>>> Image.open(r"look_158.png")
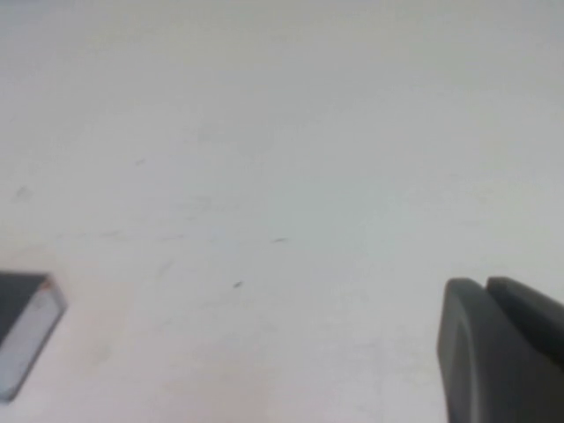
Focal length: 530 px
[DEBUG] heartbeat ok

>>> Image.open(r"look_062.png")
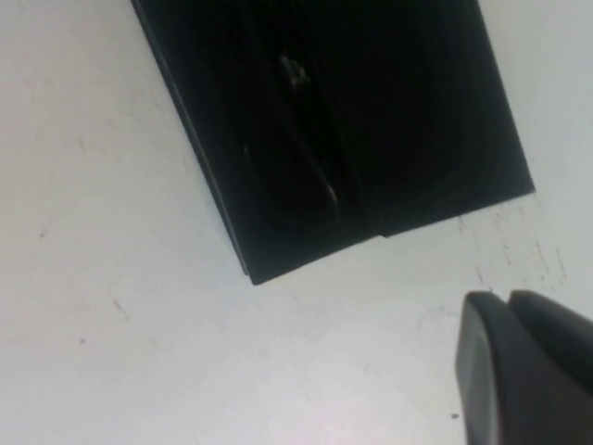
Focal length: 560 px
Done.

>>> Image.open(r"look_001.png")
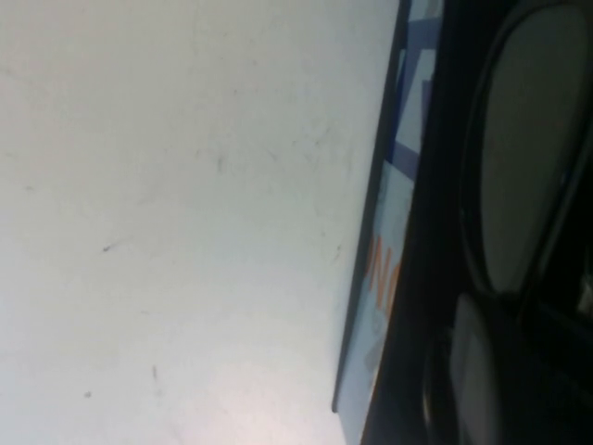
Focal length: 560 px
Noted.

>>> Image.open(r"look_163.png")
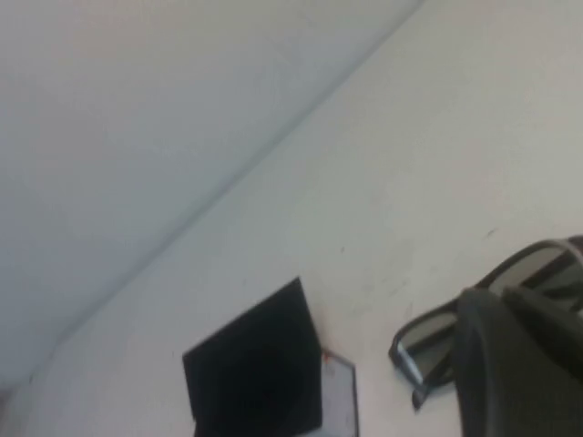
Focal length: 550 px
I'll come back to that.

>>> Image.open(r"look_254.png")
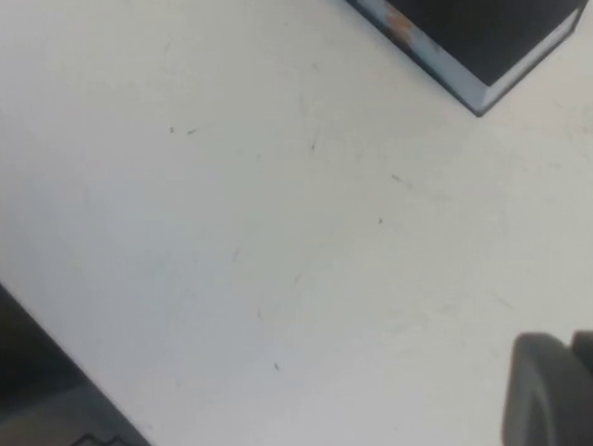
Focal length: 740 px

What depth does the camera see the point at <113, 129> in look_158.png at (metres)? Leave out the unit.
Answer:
0.491
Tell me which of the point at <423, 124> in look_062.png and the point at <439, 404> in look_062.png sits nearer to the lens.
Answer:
point at <423, 124> in look_062.png
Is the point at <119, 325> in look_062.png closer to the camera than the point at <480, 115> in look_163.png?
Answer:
Yep
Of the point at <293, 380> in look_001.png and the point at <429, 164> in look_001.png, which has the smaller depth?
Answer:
point at <429, 164> in look_001.png
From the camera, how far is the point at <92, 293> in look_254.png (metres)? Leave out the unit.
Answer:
0.392
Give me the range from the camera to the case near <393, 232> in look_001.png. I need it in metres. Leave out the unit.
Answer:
0.154
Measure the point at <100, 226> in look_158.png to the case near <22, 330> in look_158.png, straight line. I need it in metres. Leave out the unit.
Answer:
0.101
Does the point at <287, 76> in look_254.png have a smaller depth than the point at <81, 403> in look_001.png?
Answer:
Nope
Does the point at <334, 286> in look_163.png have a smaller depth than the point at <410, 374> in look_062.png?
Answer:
Nope
